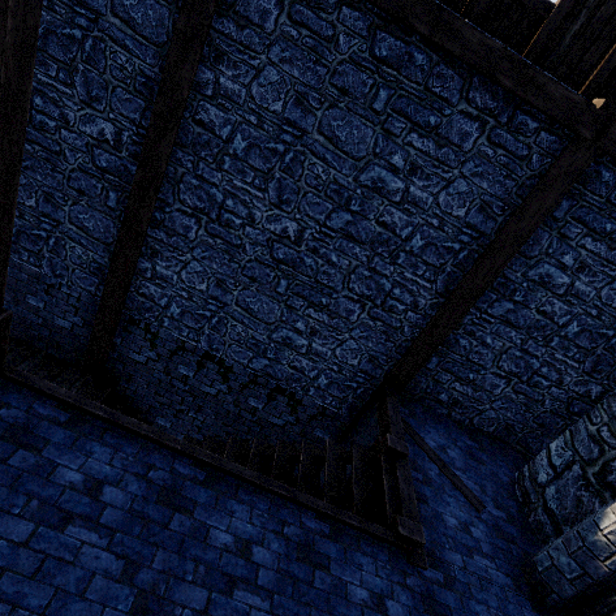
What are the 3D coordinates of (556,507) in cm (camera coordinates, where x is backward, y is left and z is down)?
(-607, -366, 296)

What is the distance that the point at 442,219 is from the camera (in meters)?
6.43

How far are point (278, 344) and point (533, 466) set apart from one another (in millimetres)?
4818

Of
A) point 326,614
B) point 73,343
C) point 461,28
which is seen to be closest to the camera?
point 326,614

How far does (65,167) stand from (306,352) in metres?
4.86

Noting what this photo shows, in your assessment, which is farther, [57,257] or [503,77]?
[57,257]

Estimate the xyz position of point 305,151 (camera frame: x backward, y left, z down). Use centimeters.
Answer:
(-616, 6, -219)

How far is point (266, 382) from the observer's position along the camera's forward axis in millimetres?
7892

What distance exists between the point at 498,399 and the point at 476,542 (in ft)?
9.75

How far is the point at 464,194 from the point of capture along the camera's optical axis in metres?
6.26

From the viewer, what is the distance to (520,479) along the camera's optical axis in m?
7.04

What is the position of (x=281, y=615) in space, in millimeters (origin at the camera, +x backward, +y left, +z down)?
(-3409, 232, 2700)

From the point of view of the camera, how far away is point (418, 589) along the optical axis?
4.33m

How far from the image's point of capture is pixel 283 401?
8055 millimetres

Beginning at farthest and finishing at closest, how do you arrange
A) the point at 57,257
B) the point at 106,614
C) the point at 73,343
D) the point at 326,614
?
1. the point at 73,343
2. the point at 57,257
3. the point at 326,614
4. the point at 106,614

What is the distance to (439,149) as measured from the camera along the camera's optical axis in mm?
6041

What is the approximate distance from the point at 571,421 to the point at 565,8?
646cm

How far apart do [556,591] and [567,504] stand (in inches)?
53.3

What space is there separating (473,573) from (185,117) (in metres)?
7.10

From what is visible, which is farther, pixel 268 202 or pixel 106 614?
pixel 268 202

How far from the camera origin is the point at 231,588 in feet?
11.1

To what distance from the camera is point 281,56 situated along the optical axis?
5.71 meters

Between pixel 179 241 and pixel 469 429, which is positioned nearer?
pixel 179 241
